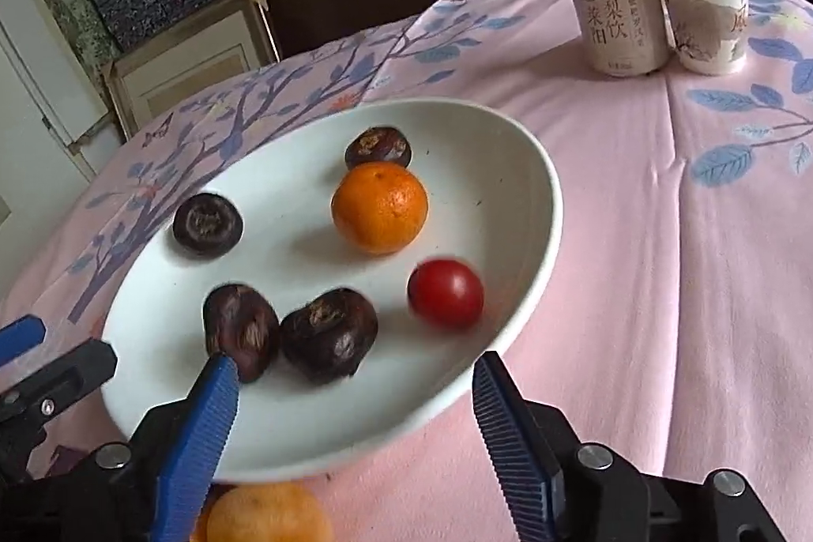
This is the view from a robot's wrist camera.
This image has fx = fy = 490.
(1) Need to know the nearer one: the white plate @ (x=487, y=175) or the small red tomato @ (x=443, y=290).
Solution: the small red tomato
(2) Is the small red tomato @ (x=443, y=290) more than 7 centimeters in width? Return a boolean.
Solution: false
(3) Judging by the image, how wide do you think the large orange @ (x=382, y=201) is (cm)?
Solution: 4.4 centimeters
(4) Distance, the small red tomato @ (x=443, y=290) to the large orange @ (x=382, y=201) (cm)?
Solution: 6.3 centimeters
